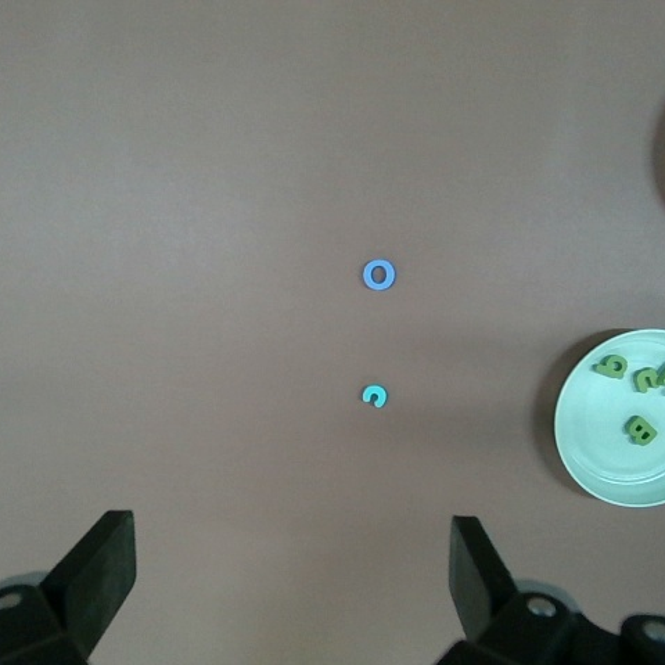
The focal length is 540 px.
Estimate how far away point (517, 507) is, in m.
0.614
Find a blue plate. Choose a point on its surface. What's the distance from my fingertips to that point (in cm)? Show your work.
Where the fingertips would meet: pixel (293, 541), depth ≈ 16.4 cm
Blue plate: pixel (632, 467), depth ≈ 60.2 cm
Ahead = object depth − fingertip depth = 60.2 − 16.4 = 43.8 cm
Right of the fingertips ≈ 35.5 cm
Down from the fingertips ≈ 8.4 cm
Distance = √(ahead² + right² + down²) = √(43.8² + 35.5² + 8.4²) = 57.0 cm
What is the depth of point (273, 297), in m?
0.579
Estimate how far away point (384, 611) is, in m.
0.626
